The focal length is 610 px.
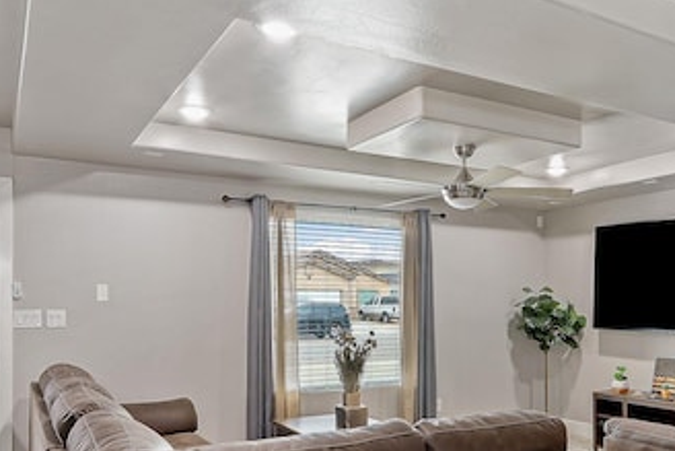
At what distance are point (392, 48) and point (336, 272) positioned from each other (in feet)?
11.1

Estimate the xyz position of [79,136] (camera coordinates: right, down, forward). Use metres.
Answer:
(-1.63, -0.54, 4.01)

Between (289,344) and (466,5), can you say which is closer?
(466,5)

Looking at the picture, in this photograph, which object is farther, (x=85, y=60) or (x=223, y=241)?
(x=223, y=241)

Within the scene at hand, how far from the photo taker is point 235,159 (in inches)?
182

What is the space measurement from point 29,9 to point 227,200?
303cm

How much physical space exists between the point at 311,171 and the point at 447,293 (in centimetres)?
220

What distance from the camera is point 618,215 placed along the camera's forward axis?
610 cm

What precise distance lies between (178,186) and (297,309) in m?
1.46

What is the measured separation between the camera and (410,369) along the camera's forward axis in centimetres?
591

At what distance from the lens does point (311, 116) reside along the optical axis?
4190 millimetres

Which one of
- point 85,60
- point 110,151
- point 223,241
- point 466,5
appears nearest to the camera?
point 466,5

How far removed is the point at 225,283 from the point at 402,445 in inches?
140

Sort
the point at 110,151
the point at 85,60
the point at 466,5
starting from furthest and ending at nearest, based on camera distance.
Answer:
the point at 110,151 > the point at 85,60 > the point at 466,5

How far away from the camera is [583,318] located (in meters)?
6.24

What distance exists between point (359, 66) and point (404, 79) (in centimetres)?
31

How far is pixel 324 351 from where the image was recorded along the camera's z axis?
18.4 feet

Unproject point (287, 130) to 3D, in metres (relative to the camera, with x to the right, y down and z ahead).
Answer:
(-0.36, -0.66, 4.53)

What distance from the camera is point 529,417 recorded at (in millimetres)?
2082

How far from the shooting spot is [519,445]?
1.95m

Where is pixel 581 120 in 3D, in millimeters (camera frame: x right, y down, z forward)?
(1699, -713, 4296)

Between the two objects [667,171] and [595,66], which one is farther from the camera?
[667,171]

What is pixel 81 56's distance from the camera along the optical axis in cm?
270
